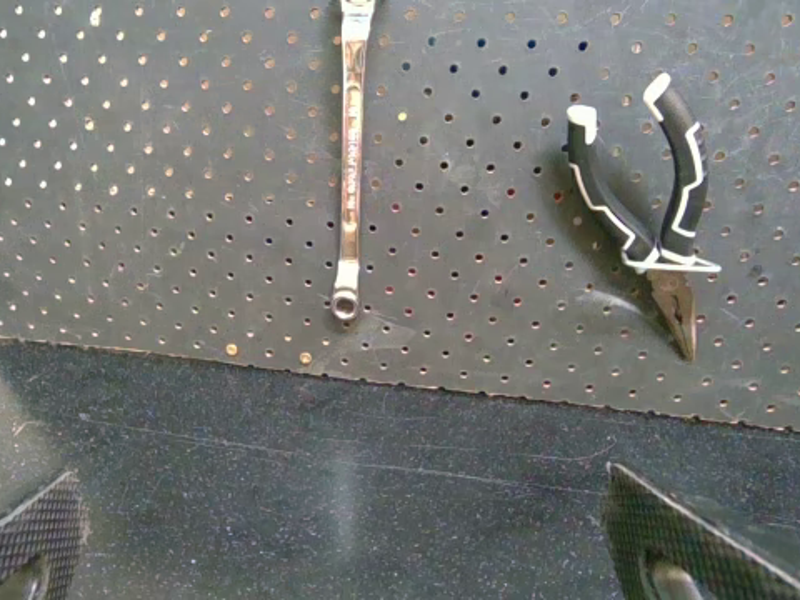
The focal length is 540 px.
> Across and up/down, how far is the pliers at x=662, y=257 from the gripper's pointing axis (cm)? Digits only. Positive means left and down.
-16.8, 3.5
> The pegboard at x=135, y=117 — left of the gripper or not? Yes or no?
yes
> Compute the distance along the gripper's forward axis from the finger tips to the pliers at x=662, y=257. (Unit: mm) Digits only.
213
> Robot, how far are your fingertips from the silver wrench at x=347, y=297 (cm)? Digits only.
23.9
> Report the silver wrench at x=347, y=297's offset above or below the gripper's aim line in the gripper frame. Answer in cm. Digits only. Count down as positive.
7.2
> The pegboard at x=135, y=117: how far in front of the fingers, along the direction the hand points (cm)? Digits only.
27.1
